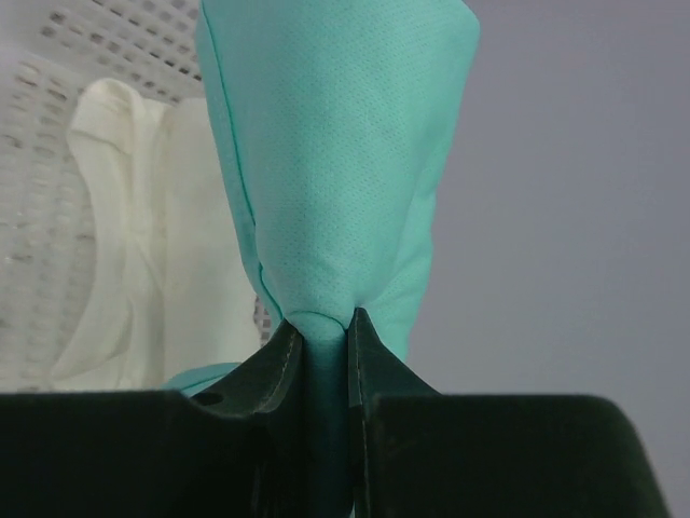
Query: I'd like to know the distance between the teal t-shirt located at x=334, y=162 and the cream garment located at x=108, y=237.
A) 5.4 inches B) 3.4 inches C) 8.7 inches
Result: C
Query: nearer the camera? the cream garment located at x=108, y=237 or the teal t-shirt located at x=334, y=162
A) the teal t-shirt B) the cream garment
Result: A
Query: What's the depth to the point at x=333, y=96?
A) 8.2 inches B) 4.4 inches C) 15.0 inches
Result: B
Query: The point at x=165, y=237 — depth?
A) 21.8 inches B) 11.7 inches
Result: B
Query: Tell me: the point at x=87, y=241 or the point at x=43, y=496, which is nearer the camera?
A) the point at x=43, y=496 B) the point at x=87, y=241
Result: A
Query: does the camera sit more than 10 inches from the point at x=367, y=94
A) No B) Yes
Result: A
